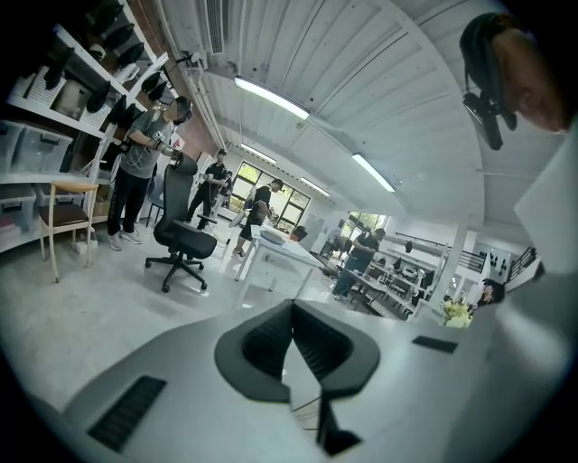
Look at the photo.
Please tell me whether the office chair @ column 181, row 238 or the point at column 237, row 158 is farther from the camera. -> point at column 237, row 158
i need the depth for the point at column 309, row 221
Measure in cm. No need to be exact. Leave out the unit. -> 520
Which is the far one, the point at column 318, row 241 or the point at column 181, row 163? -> point at column 318, row 241
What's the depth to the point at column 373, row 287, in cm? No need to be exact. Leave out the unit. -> 190
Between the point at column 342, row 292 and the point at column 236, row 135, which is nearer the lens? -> point at column 342, row 292
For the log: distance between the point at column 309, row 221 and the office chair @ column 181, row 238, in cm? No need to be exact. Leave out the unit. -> 458
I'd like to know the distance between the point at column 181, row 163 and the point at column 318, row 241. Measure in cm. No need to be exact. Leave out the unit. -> 500
